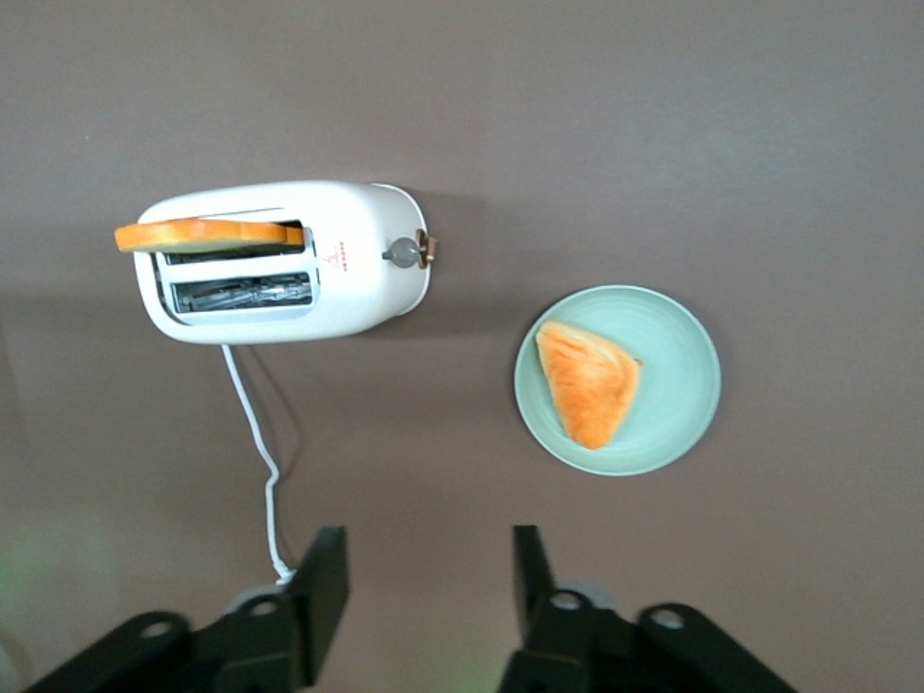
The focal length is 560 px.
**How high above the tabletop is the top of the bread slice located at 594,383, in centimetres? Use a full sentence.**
The top of the bread slice located at 594,383 is 4.9 cm above the tabletop.

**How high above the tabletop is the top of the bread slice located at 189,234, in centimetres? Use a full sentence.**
Measured up from the tabletop, the highest point of the bread slice located at 189,234 is at 23.2 cm.

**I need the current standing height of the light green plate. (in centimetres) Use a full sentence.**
The light green plate rises 1.6 cm from the tabletop.

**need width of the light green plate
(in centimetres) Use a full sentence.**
The width across the light green plate works out to 20.1 cm.

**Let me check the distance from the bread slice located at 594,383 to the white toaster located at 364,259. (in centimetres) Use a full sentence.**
As the crow flies, the bread slice located at 594,383 to the white toaster located at 364,259 is 24.6 cm.

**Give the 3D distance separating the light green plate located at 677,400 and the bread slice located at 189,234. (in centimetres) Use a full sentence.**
The vector from the light green plate located at 677,400 to the bread slice located at 189,234 has a length of 46.1 cm.

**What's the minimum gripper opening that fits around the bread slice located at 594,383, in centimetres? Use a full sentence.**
The physical width of the bread slice located at 594,383 comes out to 9.8 cm.

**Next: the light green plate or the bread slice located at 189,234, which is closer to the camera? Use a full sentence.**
Of the light green plate and the bread slice located at 189,234, the lower depth value goes to the bread slice.

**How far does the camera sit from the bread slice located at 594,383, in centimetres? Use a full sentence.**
In camera coordinates, the bread slice located at 594,383 has a depth of 53.1 cm.

